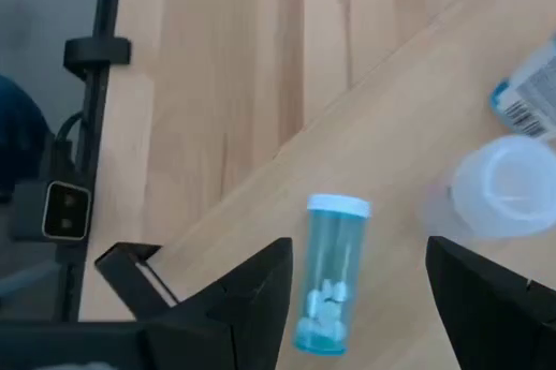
Relative to the jaws and in their own frame, the tipped blue bottle seen at [332, 271] is 8 mm to the left, 23 mm down and 22 mm forward.
